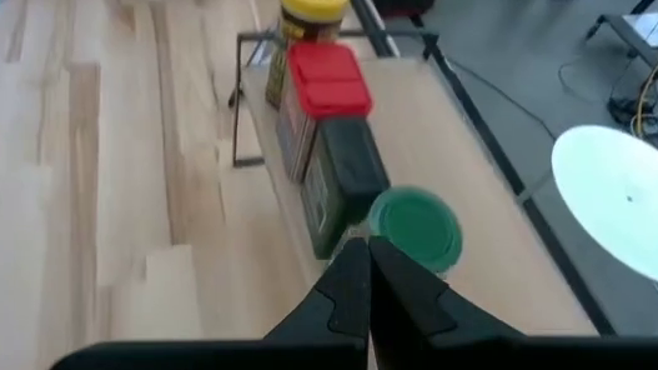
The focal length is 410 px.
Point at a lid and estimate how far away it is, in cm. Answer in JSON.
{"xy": [412, 218], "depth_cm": 18.5}
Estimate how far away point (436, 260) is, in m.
0.17
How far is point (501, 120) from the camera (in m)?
1.97
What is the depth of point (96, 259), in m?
0.39
